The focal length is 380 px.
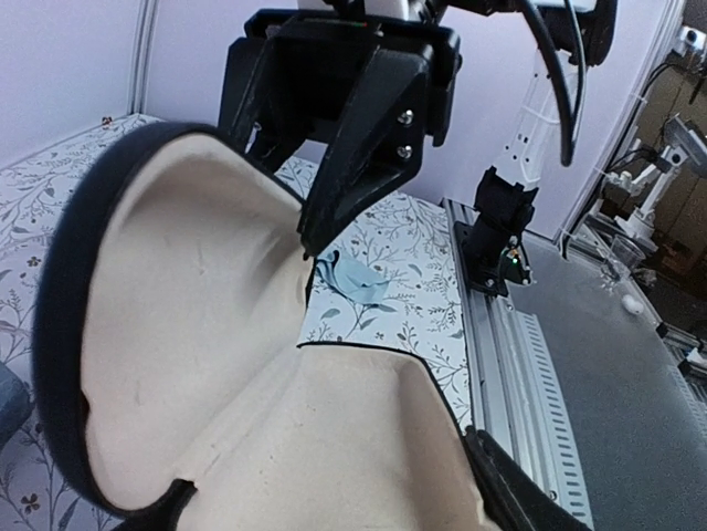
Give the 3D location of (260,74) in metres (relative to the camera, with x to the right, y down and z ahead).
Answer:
(-0.037, -0.075, 0.138)

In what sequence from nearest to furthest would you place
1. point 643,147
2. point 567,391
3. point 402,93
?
point 402,93, point 567,391, point 643,147

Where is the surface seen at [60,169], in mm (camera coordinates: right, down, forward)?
(-442, -137, 446)

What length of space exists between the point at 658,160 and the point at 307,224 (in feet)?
3.014

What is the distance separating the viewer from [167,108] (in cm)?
74.7

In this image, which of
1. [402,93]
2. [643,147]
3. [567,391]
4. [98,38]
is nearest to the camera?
[402,93]

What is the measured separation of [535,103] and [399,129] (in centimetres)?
37.9

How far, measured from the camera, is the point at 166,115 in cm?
75.5

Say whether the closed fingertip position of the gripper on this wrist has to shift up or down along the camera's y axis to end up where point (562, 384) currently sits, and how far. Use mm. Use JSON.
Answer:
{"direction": "down", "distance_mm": 99}

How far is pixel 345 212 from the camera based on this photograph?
0.139 meters

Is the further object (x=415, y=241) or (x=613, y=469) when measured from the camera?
(x=415, y=241)

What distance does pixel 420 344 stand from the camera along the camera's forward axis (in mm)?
386

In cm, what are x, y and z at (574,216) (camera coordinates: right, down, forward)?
(48.9, -9.5, 71.8)

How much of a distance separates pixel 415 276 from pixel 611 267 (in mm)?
543

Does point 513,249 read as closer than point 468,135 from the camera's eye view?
Yes

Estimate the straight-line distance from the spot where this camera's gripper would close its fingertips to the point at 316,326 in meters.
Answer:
0.273

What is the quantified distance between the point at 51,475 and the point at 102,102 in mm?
734

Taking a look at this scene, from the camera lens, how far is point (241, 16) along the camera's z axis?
62.1 cm

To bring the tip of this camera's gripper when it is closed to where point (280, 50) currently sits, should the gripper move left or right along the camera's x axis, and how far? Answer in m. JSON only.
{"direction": "left", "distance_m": 0.031}

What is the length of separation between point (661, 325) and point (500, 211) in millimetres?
485

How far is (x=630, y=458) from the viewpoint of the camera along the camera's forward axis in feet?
1.020

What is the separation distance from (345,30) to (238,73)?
48 mm

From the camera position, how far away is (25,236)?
322 mm

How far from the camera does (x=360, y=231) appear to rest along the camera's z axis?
1.790ft

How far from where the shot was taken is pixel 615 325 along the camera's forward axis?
1.831 ft

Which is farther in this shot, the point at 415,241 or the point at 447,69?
the point at 415,241

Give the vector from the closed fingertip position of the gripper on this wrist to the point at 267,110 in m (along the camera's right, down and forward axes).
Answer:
(-0.038, -0.120, 0.065)
